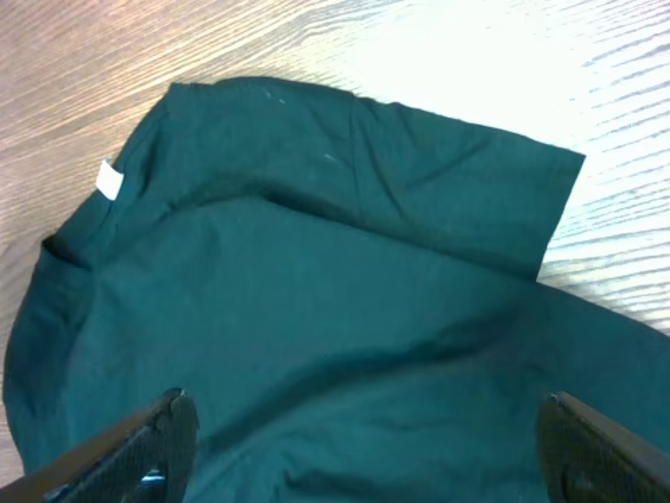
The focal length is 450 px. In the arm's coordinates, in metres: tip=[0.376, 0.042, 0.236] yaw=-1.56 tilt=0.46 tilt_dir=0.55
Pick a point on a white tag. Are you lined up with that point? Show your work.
White tag: at (109, 180)
Spot straight below the gripper: (448, 286)
Error right in the picture ≈ -0.289 m
Error up in the picture ≈ 0.081 m
Picture right, in the arm's axes = (cos(yaw), sin(yaw)) = (cos(-1.56), sin(-1.56)) = (0.011, -1.000)
Picture up, in the arm's axes = (-sin(yaw), cos(yaw)) = (1.000, 0.011)
Move = error right * picture right + error up * picture up = -0.289 * (0.011, -1.000) + 0.081 * (1.000, 0.011) = (0.078, 0.290) m
Goal = tip + move = (0.376, 0.042) + (0.078, 0.290) = (0.454, 0.332) m
Length of the move = sqrt(0.078^2 + 0.290^2) = 0.300 m
Lined up (within 0.02 m)? 0.300 >= 0.02, so no
